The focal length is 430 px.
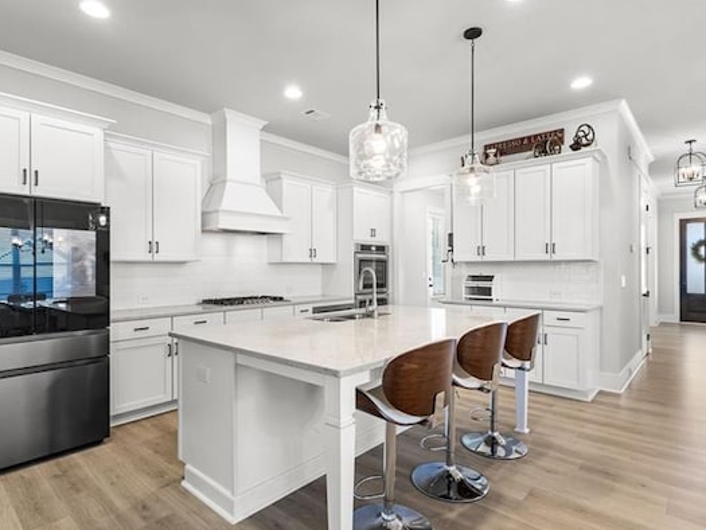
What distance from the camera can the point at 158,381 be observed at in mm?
3628

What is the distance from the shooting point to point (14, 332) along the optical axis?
2629 millimetres

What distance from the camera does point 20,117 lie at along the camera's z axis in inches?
109

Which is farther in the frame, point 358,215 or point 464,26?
point 358,215

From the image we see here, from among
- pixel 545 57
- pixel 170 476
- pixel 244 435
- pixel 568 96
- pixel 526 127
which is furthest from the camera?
pixel 526 127

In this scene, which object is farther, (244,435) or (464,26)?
(464,26)

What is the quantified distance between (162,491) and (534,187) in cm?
429

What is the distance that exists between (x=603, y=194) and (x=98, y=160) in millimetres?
4687

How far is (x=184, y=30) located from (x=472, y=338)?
279cm

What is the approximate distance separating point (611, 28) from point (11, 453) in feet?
15.9

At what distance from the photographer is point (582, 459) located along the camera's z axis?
287 centimetres

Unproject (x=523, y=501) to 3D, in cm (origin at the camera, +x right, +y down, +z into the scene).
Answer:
(94, 130, 236)

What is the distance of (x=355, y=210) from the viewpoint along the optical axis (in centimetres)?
564

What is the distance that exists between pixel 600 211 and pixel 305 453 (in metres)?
3.85

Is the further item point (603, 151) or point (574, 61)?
point (603, 151)

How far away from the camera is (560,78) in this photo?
12.5 ft

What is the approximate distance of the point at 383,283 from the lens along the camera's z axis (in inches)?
239

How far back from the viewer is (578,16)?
2.87 metres

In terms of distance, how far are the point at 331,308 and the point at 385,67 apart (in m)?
2.92

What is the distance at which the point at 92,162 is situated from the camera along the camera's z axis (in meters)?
3.10

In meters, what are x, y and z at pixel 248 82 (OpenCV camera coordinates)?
(-0.94, -1.63, 3.79)

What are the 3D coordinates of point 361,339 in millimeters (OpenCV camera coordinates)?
(40, 389, 2218)

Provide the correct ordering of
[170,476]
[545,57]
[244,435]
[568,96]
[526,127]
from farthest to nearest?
[526,127]
[568,96]
[545,57]
[170,476]
[244,435]
